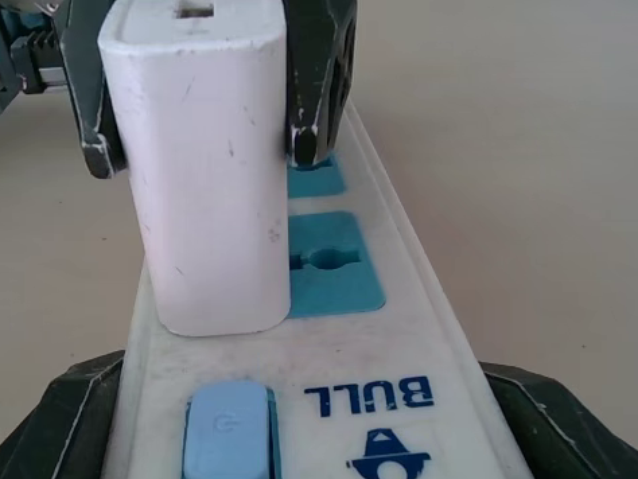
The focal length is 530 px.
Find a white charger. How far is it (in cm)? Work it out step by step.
Pixel: (211, 186)
Endpoints: (129, 167), (286, 165)
Size in pixels = √((286 − 129)² + (167 − 165)²) = 157 px
Real size ≈ 2.2 cm
Depth = focal length × real size ÷ size in pixels = 530 × 2.2 ÷ 157 = 7.4 cm
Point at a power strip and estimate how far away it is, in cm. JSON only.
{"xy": [365, 441], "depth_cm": 7.1}
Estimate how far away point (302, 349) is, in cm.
8.4
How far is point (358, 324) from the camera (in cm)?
8.7
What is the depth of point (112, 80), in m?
0.067
